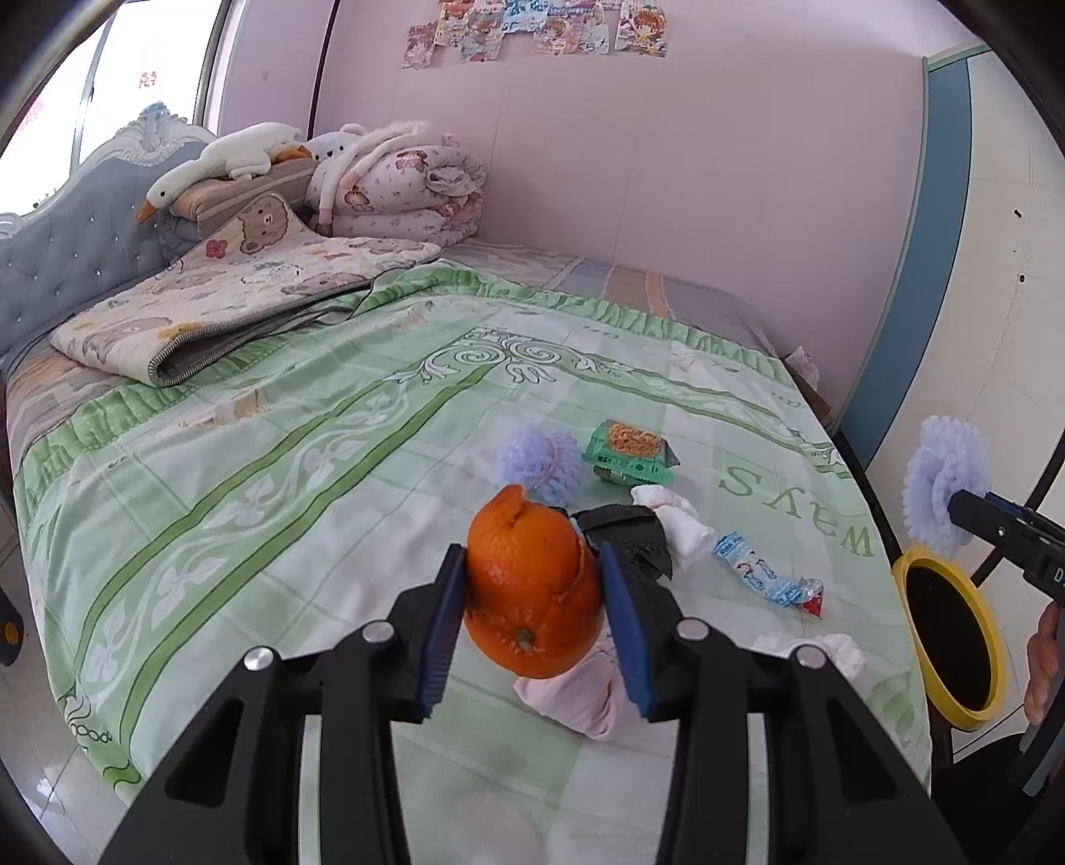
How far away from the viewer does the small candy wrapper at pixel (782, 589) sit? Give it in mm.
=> 254mm
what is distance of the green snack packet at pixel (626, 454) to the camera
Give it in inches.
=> 13.4in
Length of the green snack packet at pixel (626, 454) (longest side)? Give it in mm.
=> 75mm
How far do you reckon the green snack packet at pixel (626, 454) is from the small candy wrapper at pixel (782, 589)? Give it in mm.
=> 172mm
